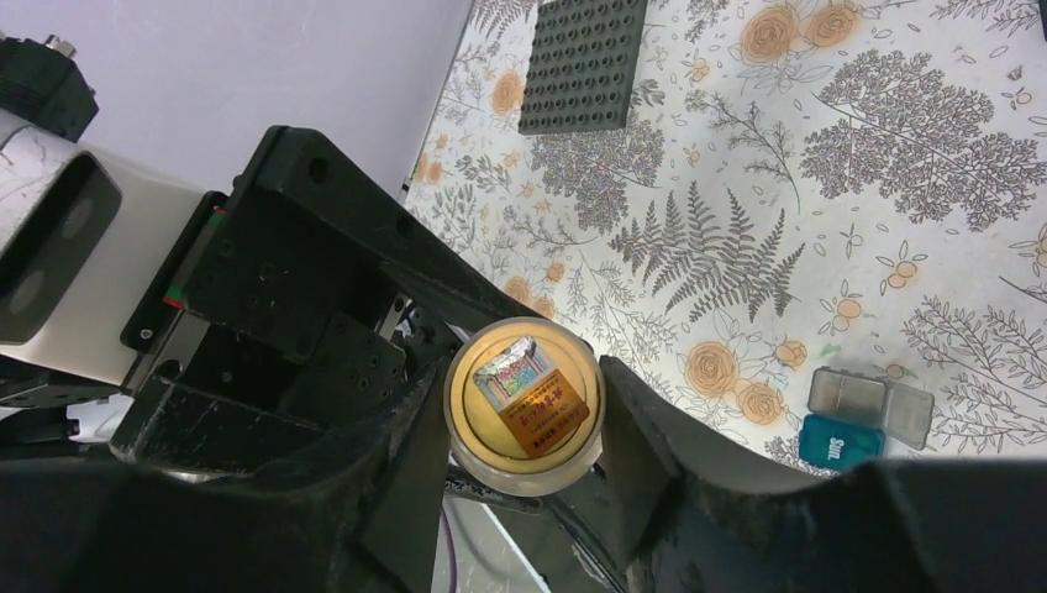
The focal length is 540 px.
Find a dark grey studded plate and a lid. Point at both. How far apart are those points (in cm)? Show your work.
Dark grey studded plate: pixel (587, 30), depth ≈ 48.3 cm
Lid: pixel (510, 402), depth ≈ 12.8 cm
Difference in the image plane ≈ 27.7 cm
Depth difference = 48.3 - 12.8 = 35.5 cm
Straight-line distance = sqrt(difference in the image plane^2 + depth difference^2) = sqrt(27.7^2 + 35.5^2) = 45.0 cm
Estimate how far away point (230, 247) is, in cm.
14.9
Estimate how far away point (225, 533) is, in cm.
4.5
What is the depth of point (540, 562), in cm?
47.9
